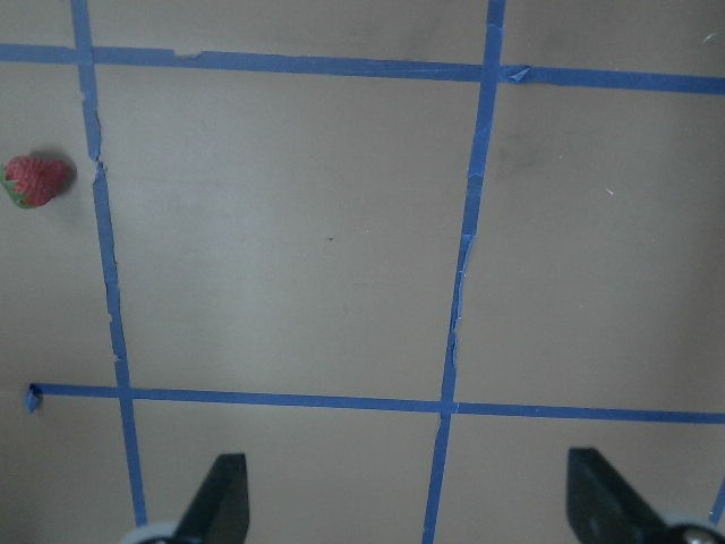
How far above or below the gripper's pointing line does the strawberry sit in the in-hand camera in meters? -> 0.097 metres up
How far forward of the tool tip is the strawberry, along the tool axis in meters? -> 0.169 metres
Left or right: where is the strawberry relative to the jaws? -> left
